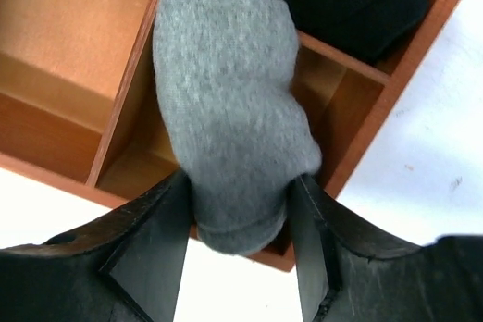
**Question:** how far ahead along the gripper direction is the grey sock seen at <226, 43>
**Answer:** 8 millimetres

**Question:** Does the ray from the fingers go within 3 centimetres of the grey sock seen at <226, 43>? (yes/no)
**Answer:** No

